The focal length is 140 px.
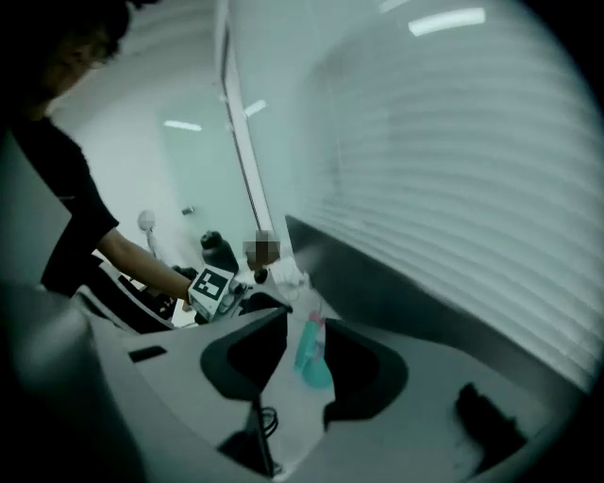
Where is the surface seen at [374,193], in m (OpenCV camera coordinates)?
(0.117, -0.079, 0.218)

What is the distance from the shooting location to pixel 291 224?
18.15 inches

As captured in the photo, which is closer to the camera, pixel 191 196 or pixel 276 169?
pixel 276 169

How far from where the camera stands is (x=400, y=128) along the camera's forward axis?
136mm

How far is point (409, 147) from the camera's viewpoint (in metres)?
0.139

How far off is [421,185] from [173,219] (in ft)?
6.468

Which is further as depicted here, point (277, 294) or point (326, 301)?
point (326, 301)

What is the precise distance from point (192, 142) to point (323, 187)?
5.189 feet

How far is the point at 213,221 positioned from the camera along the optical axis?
1.439 meters

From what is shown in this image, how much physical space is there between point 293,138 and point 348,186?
0.232 m

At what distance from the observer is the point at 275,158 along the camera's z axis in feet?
1.634

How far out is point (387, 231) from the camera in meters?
0.221

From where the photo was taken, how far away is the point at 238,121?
1040mm

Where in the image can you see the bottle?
[311,354]

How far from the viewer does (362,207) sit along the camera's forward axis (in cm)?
24.9

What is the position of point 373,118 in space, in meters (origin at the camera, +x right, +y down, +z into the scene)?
(0.101, -0.179, 0.158)

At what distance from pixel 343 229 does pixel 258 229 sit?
147.0 cm

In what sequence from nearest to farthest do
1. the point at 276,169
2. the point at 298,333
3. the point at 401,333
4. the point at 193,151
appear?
the point at 401,333
the point at 298,333
the point at 276,169
the point at 193,151
